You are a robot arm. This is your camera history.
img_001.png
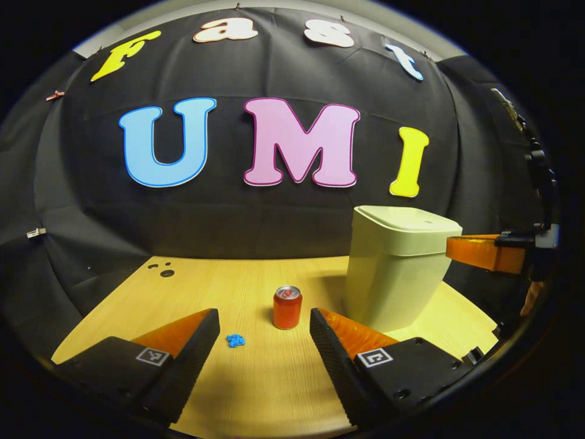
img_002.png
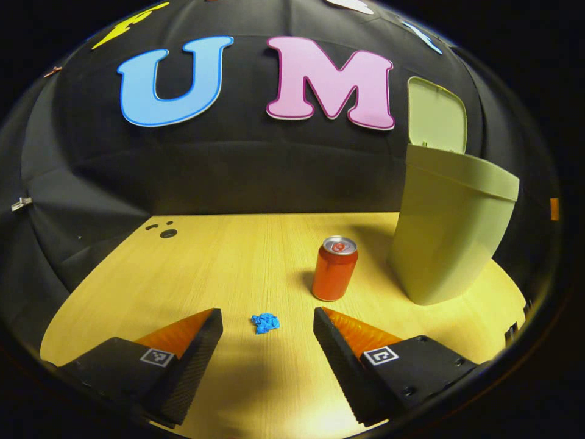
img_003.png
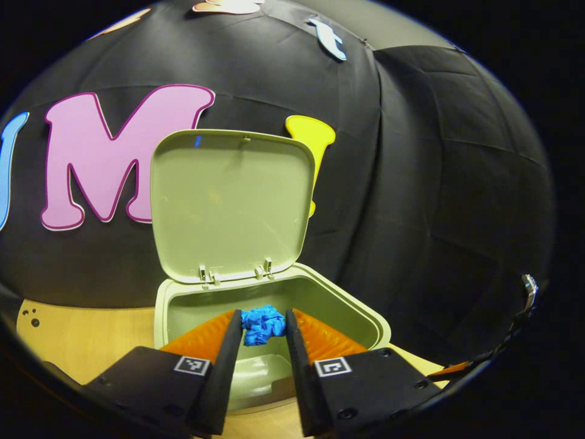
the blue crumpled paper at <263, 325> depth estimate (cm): 11.8
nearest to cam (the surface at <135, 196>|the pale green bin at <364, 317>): pale green bin at <364, 317>
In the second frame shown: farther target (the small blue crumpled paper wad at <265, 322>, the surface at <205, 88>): surface at <205, 88>
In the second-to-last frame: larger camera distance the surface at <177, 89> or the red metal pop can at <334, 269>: surface at <177, 89>
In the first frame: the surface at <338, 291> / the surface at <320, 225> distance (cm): 26.4
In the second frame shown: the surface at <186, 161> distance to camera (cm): 47.6
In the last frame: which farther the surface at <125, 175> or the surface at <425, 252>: surface at <425, 252>
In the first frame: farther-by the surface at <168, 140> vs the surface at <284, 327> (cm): 9.0
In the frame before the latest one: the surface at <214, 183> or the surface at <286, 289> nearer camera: surface at <286, 289>
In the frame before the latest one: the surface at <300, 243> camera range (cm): 49.8
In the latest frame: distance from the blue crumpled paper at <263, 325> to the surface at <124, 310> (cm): 56.6
